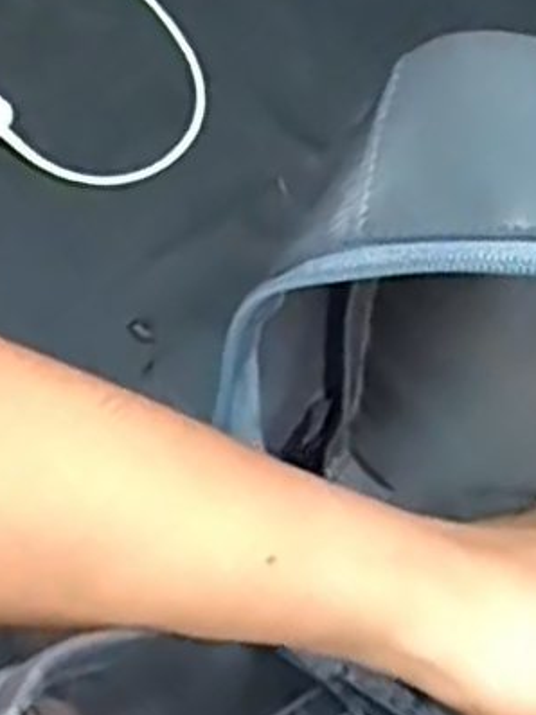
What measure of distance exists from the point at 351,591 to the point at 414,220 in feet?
0.284

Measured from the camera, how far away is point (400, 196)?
0.269m

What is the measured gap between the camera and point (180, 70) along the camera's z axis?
548 mm

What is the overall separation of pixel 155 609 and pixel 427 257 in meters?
0.095

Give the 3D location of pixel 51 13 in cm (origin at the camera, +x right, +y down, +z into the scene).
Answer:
(-10.6, -16.7, 57.0)

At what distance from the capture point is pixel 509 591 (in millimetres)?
301

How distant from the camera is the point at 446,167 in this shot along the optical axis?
0.877 feet

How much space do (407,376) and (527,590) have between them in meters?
0.100

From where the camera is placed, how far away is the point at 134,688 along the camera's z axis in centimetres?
31.2

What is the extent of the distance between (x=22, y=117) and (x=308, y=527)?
1.046 feet

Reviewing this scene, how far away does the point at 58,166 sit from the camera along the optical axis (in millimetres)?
527

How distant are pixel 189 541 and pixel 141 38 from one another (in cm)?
35.0

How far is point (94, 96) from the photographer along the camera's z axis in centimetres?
54.0

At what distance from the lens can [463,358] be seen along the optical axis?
37.5 centimetres

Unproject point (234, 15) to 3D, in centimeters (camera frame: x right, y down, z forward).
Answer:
(-1.7, -16.4, 55.7)

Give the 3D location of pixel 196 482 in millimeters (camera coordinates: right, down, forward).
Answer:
(-15, 26, 266)

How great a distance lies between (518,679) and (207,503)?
0.095 metres

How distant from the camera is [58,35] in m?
0.559
